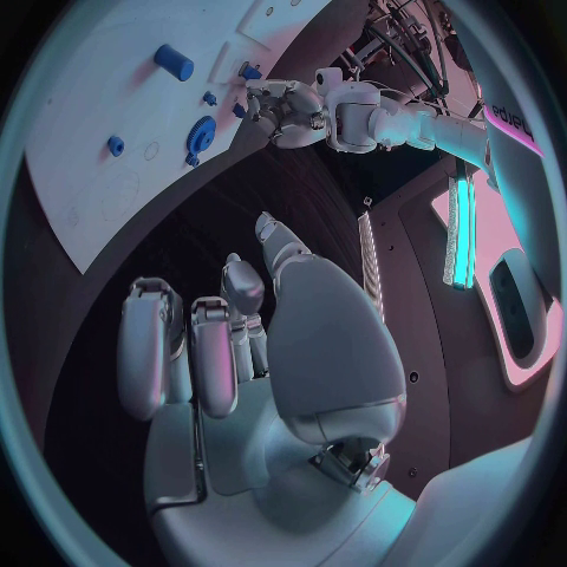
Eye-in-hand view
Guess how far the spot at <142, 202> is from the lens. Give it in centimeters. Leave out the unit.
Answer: 18.6
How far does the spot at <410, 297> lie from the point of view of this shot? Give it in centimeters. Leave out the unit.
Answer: 131.8
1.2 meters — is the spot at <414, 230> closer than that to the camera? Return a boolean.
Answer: False
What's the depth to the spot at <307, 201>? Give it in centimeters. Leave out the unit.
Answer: 143.1
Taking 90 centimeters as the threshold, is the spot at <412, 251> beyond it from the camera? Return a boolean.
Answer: True
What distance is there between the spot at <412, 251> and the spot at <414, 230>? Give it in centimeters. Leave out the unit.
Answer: 32.3
